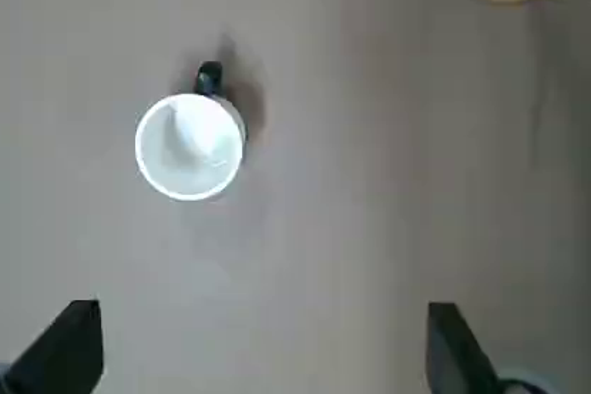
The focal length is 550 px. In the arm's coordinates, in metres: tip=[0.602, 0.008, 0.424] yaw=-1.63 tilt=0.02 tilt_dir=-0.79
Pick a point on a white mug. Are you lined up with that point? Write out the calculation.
White mug: at (191, 134)
Spot straight below the gripper: (291, 134)
Offset right in the image ≈ -0.103 m
Offset up in the image ≈ 0.001 m
Image right, in the arm's axes = (cos(yaw), sin(yaw)) = (cos(-1.63), sin(-1.63)) = (-0.059, -0.998)
Image up, in the arm's axes = (-sin(yaw), cos(yaw)) = (0.998, -0.059)
Move = offset right · image right + offset up · image up = -0.103 · (-0.059, -0.998) + 0.001 · (0.998, -0.059) = (0.007, 0.103) m
Target = tip + move = (0.602, 0.008) + (0.007, 0.103) = (0.609, 0.111) m
Distance to move = √(0.007² + 0.103²) = 0.103 m
Lined up (within 0.02 m)? 0.103 ≥ 0.02, so no
